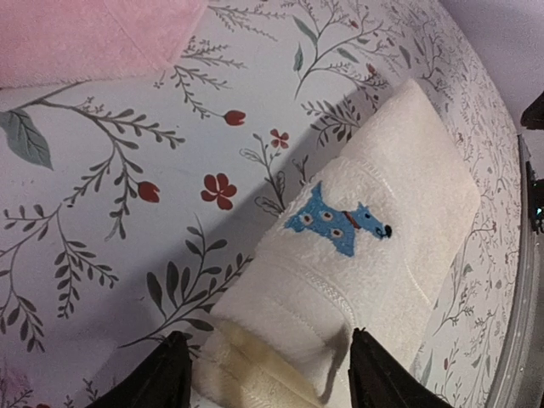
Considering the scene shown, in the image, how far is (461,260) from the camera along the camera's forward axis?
22.3cm

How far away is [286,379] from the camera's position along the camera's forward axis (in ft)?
0.298

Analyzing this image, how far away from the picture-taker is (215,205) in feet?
0.410

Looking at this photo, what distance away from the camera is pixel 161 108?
122mm

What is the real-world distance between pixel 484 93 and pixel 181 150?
1.866 feet

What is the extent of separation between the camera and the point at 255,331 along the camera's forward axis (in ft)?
0.294

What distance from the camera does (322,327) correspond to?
0.094 m

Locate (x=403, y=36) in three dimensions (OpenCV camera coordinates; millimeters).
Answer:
(156, -189, 277)

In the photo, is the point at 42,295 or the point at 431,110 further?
the point at 431,110

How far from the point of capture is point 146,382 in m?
0.060

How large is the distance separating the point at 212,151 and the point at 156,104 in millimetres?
34

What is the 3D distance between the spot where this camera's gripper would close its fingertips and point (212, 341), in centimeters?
2.3

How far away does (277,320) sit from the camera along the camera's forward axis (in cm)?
9.1

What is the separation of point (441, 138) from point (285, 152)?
0.450ft

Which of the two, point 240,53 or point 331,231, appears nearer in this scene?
point 331,231

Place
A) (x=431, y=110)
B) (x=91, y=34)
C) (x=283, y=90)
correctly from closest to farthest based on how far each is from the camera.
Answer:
(x=91, y=34) → (x=283, y=90) → (x=431, y=110)

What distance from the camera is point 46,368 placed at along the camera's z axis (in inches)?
2.92

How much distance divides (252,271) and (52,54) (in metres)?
0.127

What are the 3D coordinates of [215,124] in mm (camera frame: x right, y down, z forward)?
(-26, -36, 134)

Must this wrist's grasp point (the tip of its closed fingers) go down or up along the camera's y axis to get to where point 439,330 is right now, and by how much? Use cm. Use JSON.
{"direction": "down", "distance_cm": 5.1}

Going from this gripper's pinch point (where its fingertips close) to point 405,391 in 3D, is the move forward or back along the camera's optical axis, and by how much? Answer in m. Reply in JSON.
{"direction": "back", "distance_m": 0.039}

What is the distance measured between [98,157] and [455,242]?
23.5 centimetres

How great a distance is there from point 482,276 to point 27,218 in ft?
1.201

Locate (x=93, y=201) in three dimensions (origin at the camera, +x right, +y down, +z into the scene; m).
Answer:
(-0.069, 0.001, 0.100)

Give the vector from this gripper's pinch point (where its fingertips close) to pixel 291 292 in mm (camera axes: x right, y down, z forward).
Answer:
(7, -20, 2)

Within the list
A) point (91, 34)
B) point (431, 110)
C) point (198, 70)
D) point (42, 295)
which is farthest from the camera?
point (431, 110)
